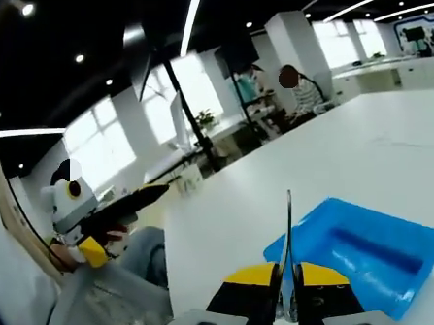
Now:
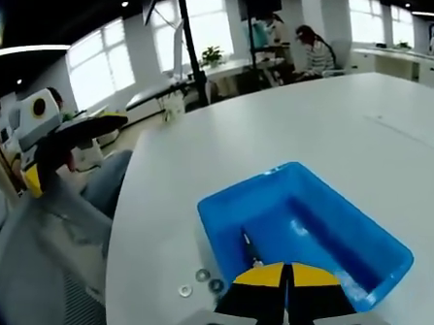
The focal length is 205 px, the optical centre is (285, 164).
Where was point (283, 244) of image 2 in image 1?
[340, 266]
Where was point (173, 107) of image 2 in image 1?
[191, 176]
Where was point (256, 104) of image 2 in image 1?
[266, 157]
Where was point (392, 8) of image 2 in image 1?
[355, 23]
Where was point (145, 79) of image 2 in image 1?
[145, 153]
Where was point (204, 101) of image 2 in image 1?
[215, 165]
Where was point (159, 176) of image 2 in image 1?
[202, 241]
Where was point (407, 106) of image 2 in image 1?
[400, 117]
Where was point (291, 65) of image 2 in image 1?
[282, 110]
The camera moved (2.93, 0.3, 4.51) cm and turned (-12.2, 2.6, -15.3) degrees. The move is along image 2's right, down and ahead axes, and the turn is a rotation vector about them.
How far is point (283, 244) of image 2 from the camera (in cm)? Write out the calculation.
Same point in image 1: (340, 266)
Lens distortion: too large to triangulate
Depth ≈ 20.0 cm
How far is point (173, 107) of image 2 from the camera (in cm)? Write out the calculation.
Same point in image 1: (191, 176)
Lens distortion: too large to triangulate
Depth ≈ 56.6 cm
